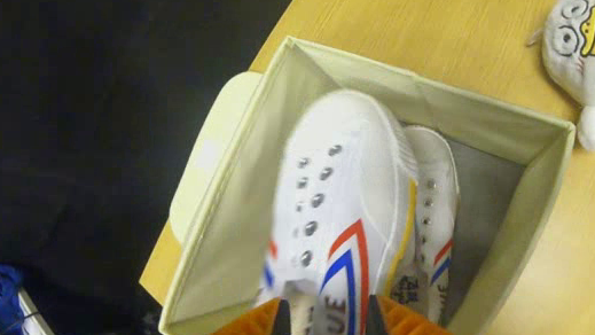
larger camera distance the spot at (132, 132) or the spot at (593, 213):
the spot at (132, 132)
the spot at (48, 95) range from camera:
0.626 m
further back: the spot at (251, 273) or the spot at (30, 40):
the spot at (30, 40)
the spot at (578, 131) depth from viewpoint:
0.263 m
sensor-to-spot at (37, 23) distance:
0.521 m
